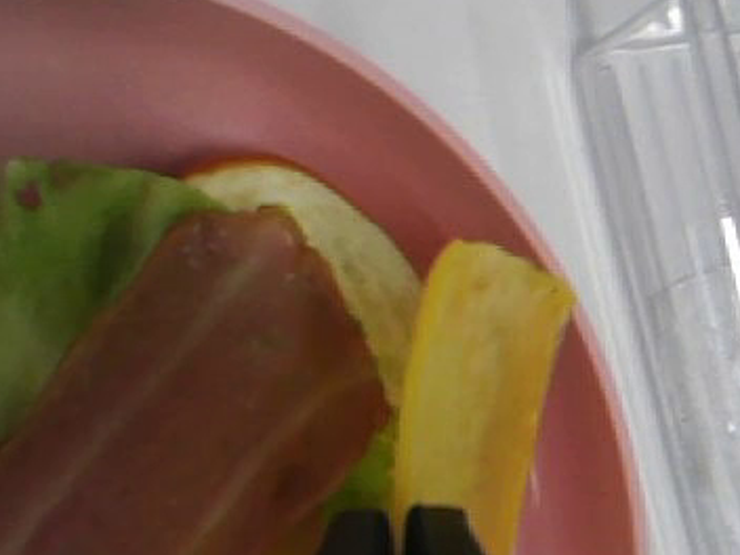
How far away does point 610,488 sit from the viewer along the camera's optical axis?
0.208m

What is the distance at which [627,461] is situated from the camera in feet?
0.678

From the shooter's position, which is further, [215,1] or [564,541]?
[564,541]

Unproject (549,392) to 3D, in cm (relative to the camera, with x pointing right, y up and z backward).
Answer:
(3.7, -2.3, -21.1)

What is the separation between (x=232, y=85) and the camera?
7.47 inches

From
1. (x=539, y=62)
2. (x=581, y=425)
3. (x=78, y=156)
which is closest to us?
(x=78, y=156)

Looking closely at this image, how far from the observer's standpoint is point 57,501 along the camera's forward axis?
0.502 ft

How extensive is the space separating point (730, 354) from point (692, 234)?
0.106 feet

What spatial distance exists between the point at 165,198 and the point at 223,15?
34 millimetres

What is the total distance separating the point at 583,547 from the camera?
211mm

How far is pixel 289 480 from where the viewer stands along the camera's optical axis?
0.170m

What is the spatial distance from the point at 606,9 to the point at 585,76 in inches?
0.80

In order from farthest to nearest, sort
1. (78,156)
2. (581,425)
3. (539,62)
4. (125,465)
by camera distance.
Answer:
1. (539,62)
2. (581,425)
3. (78,156)
4. (125,465)

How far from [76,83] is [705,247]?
0.161m

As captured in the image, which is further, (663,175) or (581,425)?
(663,175)

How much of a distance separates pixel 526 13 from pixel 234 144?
0.091m

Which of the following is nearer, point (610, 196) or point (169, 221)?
point (169, 221)

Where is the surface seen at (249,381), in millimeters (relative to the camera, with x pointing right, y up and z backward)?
(-20, -17, -168)

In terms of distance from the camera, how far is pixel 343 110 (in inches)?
7.60

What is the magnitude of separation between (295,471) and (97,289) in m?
0.043

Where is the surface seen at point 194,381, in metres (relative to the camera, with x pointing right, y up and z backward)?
(-0.028, -0.016, -0.164)

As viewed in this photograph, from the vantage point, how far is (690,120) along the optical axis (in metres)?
0.267

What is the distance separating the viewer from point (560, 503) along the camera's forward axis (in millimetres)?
213
